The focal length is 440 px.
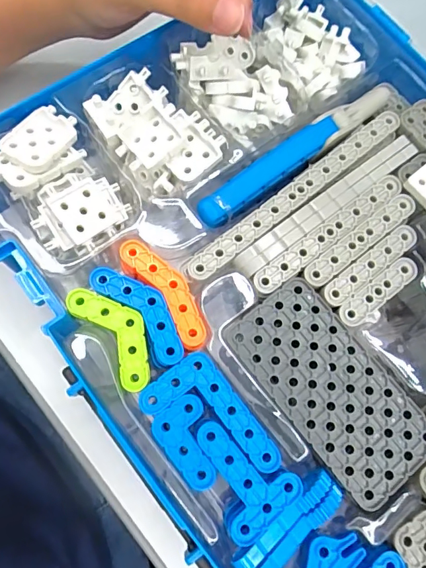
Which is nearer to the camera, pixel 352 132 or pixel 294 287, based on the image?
pixel 294 287

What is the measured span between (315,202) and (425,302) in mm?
74

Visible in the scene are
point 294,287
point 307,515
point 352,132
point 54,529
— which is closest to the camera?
point 307,515

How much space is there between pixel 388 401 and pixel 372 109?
0.16m

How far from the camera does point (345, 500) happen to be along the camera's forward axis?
193 mm

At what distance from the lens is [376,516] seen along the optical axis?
0.19 meters

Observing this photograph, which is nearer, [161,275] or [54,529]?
[161,275]

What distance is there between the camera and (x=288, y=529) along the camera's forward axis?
0.19 metres

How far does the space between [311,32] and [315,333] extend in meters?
0.18

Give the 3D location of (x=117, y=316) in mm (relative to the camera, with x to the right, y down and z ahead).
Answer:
(-45, 15, 206)

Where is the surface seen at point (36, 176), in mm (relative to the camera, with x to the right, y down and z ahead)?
(-87, -53, 217)

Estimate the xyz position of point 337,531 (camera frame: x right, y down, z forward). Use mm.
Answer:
(54, 106, 190)

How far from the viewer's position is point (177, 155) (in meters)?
0.23

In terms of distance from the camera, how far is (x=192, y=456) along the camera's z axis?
19.4 cm

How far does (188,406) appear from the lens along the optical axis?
0.655 ft

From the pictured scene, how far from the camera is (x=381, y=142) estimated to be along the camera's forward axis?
24.1 cm

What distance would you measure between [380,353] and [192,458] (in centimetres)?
10.0

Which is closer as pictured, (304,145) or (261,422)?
(261,422)

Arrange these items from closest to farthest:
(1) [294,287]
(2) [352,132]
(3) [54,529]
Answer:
(1) [294,287] → (2) [352,132] → (3) [54,529]

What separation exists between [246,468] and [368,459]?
55 millimetres

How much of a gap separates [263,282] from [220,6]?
0.411ft

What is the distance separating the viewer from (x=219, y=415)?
0.656 ft

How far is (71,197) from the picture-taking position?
21.2 centimetres
